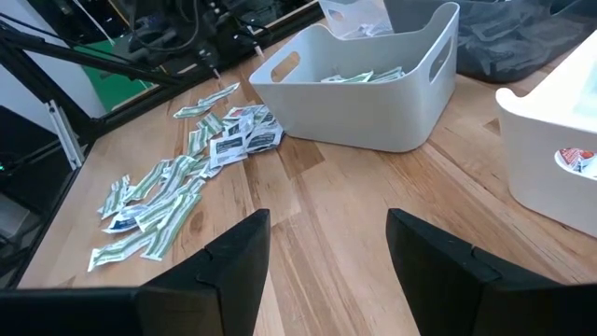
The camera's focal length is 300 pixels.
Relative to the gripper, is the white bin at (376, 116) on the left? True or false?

false

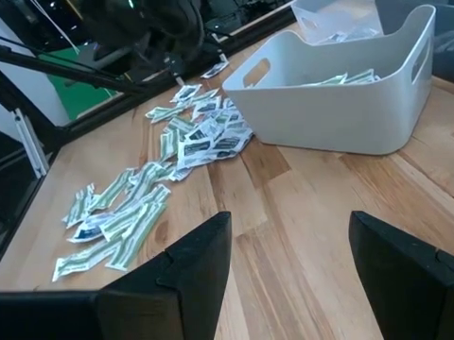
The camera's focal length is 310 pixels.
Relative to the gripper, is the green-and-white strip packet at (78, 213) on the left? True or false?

true

